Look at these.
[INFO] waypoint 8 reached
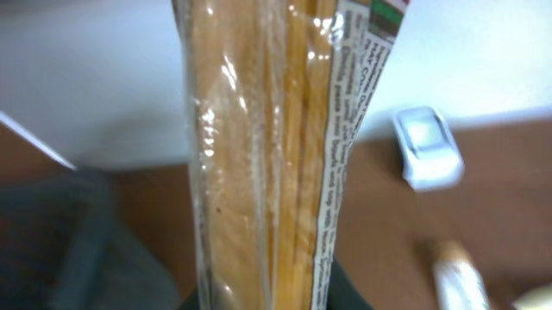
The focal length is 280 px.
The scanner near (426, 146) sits 0.52 meters from the camera.
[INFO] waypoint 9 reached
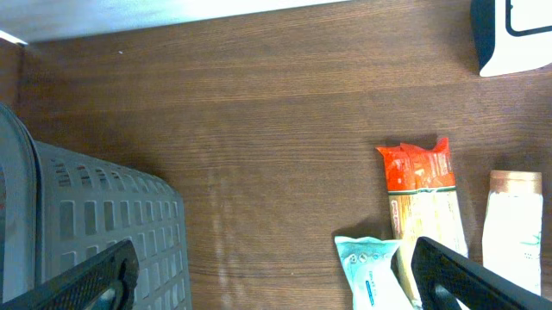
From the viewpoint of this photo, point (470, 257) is 0.36 meters away.
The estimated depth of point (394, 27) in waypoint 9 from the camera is 0.42 meters.
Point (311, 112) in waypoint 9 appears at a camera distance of 0.43 meters.
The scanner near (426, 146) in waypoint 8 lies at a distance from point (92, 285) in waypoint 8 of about 0.54 meters.
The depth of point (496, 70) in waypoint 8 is 0.48 meters.
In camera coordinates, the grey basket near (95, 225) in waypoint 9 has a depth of 0.23 meters.
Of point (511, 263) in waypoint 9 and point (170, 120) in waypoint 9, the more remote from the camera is point (170, 120) in waypoint 9.
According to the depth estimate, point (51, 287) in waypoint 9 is 0.06 meters from the camera.
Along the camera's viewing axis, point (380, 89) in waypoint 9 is 0.41 meters out.
